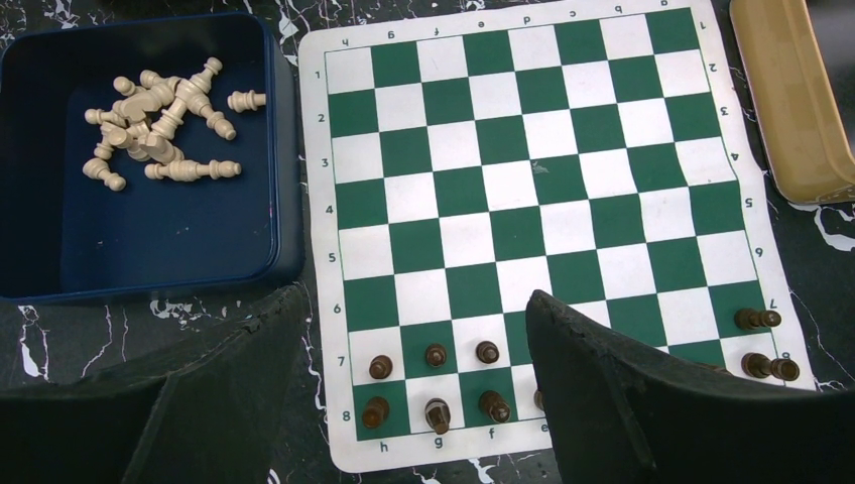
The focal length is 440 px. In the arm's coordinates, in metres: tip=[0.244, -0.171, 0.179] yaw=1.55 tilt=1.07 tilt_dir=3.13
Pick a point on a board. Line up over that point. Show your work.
Board: at (525, 171)
Going straight down, the gripper lands at: (418, 316)
Error right in the picture ≈ 0.080 m
Error up in the picture ≈ 0.106 m
Picture right, in the arm's axes = (cos(yaw), sin(yaw)) = (cos(1.55), sin(1.55)) = (0.021, 1.000)
Picture up, in the arm's axes = (-sin(yaw), cos(yaw)) = (-1.000, 0.021)
Move = error right × picture right + error up × picture up = 0.080 × (0.021, 1.000) + 0.106 × (-1.000, 0.021) = (-0.104, 0.082) m
Goal = tip + move = (0.244, -0.171) + (-0.104, 0.082) = (0.140, -0.089) m
Length of the move = √((-0.104)² + 0.082²) = 0.132 m
Lined up before the move (within 0.02 m)? 0.132 ≥ 0.02, so no
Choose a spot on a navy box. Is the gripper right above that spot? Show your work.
Navy box: at (152, 253)
Going straight down, the gripper lands at: (418, 316)
Error right in the picture ≈ -0.198 m
Error up in the picture ≈ 0.044 m
Picture right, in the arm's axes = (cos(yaw), sin(yaw)) = (cos(1.55), sin(1.55)) = (0.021, 1.000)
Picture up, in the arm's axes = (-sin(yaw), cos(yaw)) = (-1.000, 0.021)
Move = error right × picture right + error up × picture up = -0.198 × (0.021, 1.000) + 0.044 × (-1.000, 0.021) = (-0.048, -0.197) m
Goal = tip + move = (0.244, -0.171) + (-0.048, -0.197) = (0.196, -0.368) m
Length of the move = √((-0.048)² + (-0.197)²) = 0.203 m
Lined up (within 0.02 m)? 0.203 ≥ 0.02, so no
